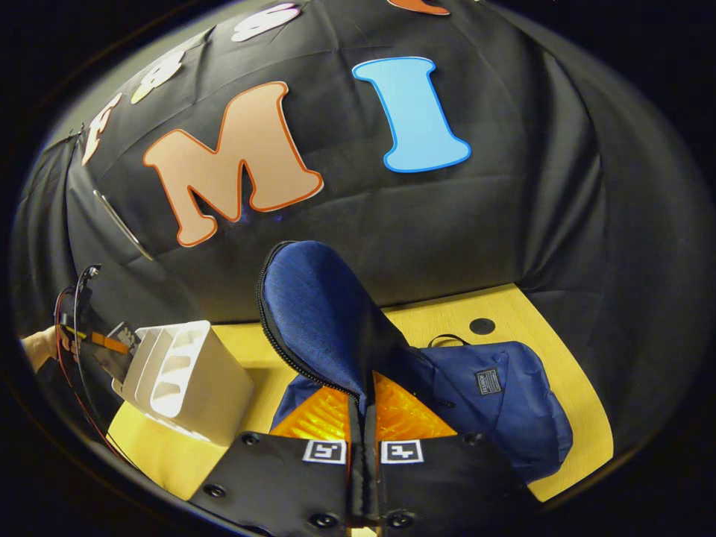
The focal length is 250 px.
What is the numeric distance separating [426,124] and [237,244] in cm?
46.0

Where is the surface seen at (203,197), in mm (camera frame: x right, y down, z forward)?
(-323, -170, 398)

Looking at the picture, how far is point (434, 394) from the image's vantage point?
26.9cm

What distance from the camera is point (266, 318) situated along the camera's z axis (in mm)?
109

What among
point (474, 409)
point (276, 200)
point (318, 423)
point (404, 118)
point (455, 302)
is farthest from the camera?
point (455, 302)

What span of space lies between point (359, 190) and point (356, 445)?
40.8 cm

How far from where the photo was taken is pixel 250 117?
0.319m

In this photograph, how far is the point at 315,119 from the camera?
330 millimetres

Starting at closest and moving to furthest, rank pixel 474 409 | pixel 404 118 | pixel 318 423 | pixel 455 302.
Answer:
1. pixel 318 423
2. pixel 474 409
3. pixel 404 118
4. pixel 455 302

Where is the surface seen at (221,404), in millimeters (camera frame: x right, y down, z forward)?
(-248, 272, 307)

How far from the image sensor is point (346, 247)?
468 millimetres

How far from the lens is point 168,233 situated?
0.444 m

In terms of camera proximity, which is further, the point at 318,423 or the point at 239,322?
the point at 239,322

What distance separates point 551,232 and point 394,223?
39.1 cm

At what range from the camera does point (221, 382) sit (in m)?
0.332

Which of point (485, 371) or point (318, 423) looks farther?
point (485, 371)

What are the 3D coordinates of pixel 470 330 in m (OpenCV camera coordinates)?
(0.232, 0.145, 0.435)

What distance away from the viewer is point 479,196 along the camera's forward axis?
1.307 feet

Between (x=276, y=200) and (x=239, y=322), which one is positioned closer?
(x=276, y=200)

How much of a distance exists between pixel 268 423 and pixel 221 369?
0.468 ft

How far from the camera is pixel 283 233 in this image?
450 millimetres

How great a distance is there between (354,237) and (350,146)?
19.5 cm

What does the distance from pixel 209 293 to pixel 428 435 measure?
0.647 metres
